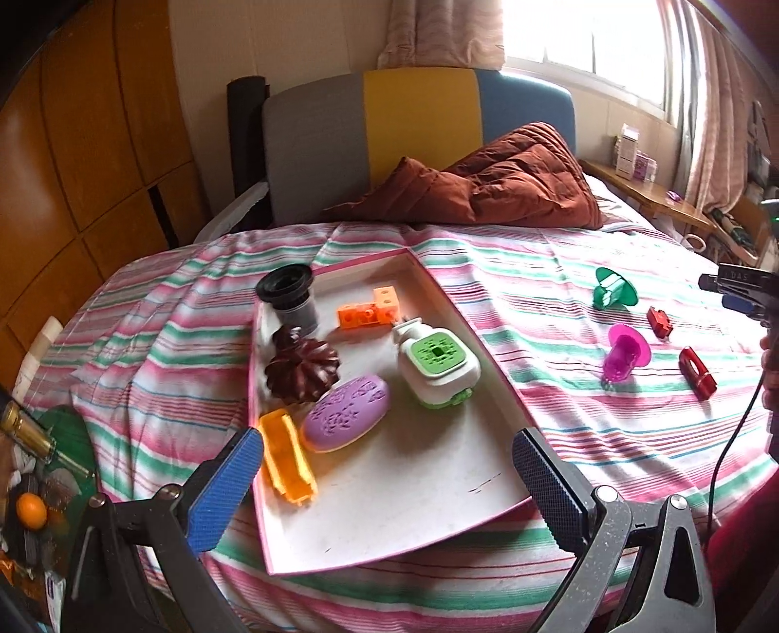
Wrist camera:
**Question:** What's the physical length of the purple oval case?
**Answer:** 72 mm

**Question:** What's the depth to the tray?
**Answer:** 189 mm

